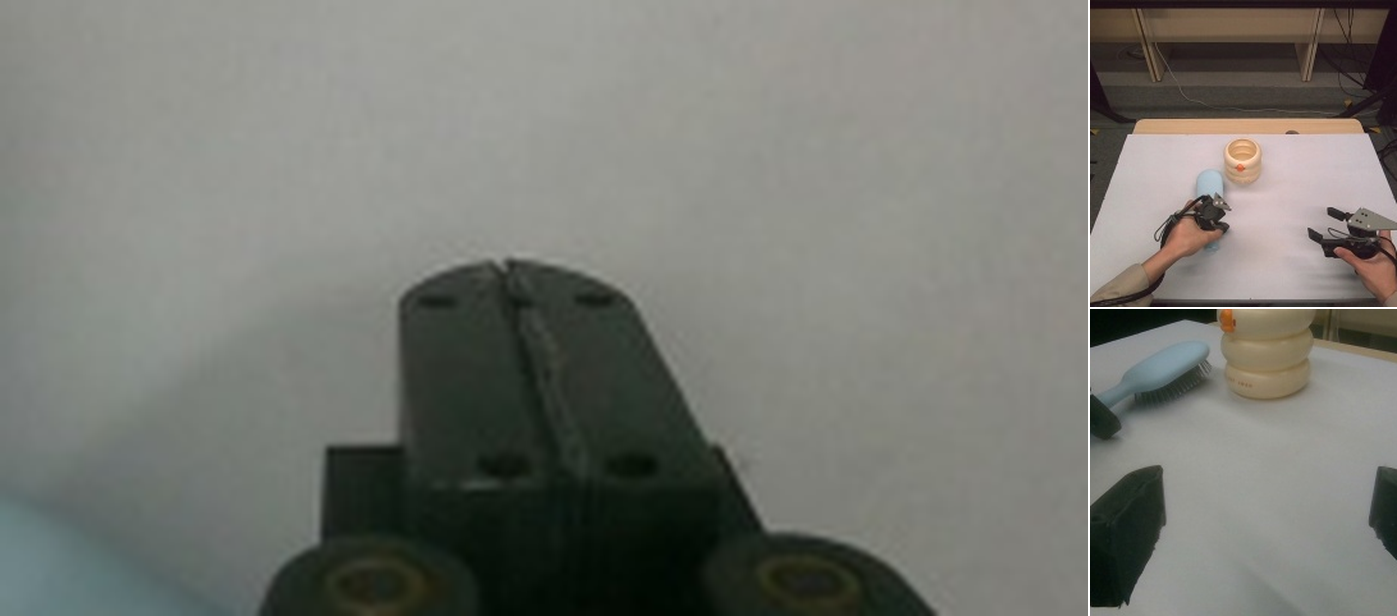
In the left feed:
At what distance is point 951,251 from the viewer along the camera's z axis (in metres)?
0.125

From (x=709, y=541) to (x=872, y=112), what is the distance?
63mm

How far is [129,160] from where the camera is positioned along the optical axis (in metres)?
0.116

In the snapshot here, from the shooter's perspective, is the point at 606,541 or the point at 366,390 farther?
the point at 366,390

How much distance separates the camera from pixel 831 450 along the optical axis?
0.120m

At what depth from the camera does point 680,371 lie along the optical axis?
11.6cm

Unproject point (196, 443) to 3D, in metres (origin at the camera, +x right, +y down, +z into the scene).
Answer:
(-0.030, 0.012, 0.112)

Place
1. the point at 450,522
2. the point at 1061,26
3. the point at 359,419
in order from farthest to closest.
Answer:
the point at 1061,26 > the point at 359,419 > the point at 450,522

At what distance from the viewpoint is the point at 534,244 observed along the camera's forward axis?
0.118m

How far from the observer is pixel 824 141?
126 millimetres

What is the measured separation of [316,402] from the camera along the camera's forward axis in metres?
0.113

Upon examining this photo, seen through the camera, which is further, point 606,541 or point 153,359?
point 153,359

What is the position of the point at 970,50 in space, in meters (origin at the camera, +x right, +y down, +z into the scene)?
(0.040, -0.025, 0.129)

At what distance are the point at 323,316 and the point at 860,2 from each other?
6.0 cm

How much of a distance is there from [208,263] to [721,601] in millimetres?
63

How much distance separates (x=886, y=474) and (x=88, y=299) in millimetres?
72

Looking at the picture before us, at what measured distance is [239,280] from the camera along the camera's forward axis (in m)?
0.116

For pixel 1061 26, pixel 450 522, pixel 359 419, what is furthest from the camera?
pixel 1061 26

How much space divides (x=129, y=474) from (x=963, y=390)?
0.074m

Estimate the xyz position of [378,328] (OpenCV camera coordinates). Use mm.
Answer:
(-15, 2, 115)

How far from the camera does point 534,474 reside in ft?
0.248
